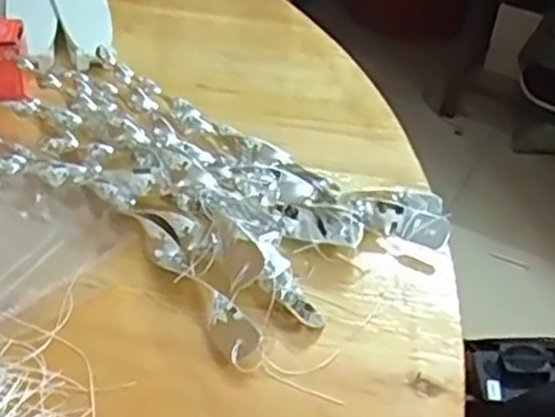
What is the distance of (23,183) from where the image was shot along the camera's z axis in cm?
54.2

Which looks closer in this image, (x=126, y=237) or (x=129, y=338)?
(x=129, y=338)

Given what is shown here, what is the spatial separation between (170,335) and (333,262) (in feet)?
0.40

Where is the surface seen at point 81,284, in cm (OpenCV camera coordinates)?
(-12.5, 4.8, 47.1)

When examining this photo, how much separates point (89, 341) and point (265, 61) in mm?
353

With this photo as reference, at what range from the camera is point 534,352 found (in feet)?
2.46

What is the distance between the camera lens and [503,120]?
1859mm

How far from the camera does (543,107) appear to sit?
1.85 m

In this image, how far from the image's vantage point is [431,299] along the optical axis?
0.49 metres

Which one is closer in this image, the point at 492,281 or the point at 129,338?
the point at 129,338

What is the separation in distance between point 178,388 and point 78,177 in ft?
0.59

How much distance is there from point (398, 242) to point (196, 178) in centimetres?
14.5

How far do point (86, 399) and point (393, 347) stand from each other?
0.18 meters

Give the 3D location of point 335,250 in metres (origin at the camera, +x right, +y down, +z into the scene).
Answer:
(0.038, 0.028, 0.508)

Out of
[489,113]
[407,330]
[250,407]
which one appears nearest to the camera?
[250,407]

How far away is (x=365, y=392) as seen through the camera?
438 mm

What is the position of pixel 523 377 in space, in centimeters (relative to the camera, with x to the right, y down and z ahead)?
(22.6, 15.7, 72.1)

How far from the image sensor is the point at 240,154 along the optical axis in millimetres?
564

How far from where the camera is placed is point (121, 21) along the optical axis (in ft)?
2.41

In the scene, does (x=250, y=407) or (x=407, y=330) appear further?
(x=407, y=330)

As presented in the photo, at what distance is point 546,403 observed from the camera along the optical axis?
70.8 centimetres

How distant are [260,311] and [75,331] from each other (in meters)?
0.11

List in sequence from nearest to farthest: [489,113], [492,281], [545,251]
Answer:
[492,281]
[489,113]
[545,251]
